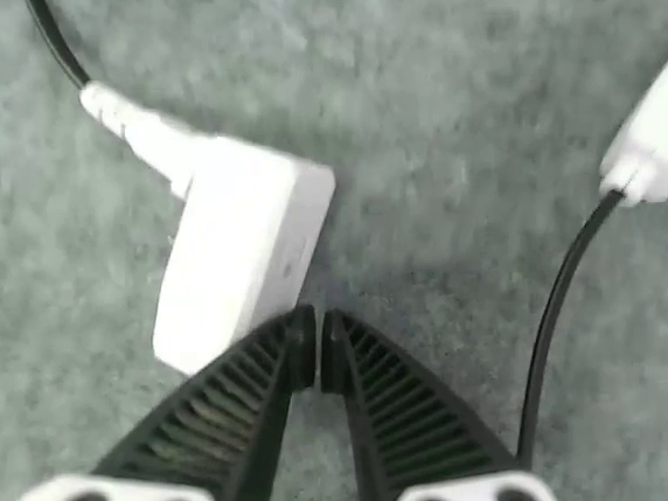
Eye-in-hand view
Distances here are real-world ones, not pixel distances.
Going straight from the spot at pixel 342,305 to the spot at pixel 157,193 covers 5.6 centimetres.
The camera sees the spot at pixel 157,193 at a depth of 13.8 centimetres.
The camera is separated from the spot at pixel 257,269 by 11.7 centimetres.
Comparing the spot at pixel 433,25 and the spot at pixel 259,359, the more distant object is the spot at pixel 433,25.
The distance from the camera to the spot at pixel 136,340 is 13.8 centimetres.
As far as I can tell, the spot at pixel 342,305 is 13.8 centimetres from the camera.
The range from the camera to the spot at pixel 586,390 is 13.8 centimetres.
